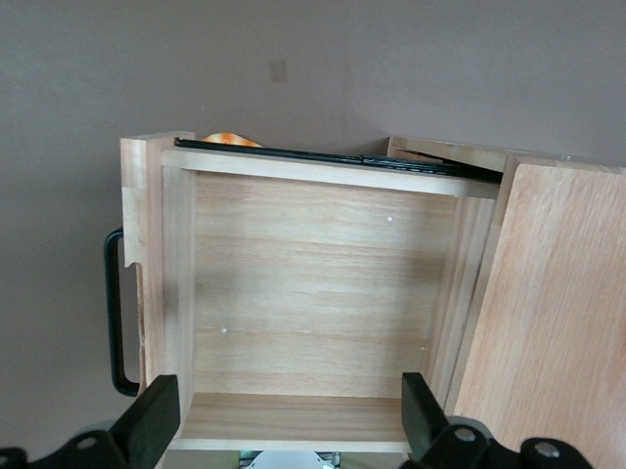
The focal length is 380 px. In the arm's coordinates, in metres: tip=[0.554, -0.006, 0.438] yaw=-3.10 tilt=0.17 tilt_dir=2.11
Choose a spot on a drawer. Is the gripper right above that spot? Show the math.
Drawer: pixel (313, 283)
Where the gripper would land: (283, 221)
Offset right in the picture ≈ 0.029 m
Offset up in the picture ≈ -0.070 m
Picture right, in the arm's axes = (cos(yaw), sin(yaw)) = (cos(-3.10), sin(-3.10)) = (-0.999, -0.042)
Picture up, in the arm's axes = (-sin(yaw), cos(yaw)) = (0.042, -0.999)
Move = offset right × picture right + offset up × picture up = 0.029 × (-0.999, -0.042) + (-0.070) × (0.042, -0.999) = (-0.032, 0.069) m
Goal = tip + move = (0.554, -0.006) + (-0.032, 0.069) = (0.522, 0.063) m
Distance to move = √((-0.032)² + 0.069²) = 0.076 m
Lined up (within 0.02 m)? 0.076 ≥ 0.02, so no
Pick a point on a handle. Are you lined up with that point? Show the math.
Handle: pixel (115, 313)
Where the gripper would land: (283, 221)
Offset right in the picture ≈ -0.152 m
Offset up in the picture ≈ -0.066 m
Picture right, in the arm's axes = (cos(yaw), sin(yaw)) = (cos(-3.10), sin(-3.10)) = (-0.999, -0.042)
Picture up, in the arm's axes = (-sin(yaw), cos(yaw)) = (0.042, -0.999)
Move = offset right × picture right + offset up × picture up = -0.152 × (-0.999, -0.042) + (-0.066) × (0.042, -0.999) = (0.149, 0.072) m
Goal = tip + move = (0.554, -0.006) + (0.149, 0.072) = (0.703, 0.066) m
Distance to move = √(0.149² + 0.072²) = 0.165 m
Lined up (within 0.02 m)? 0.165 ≥ 0.02, so no
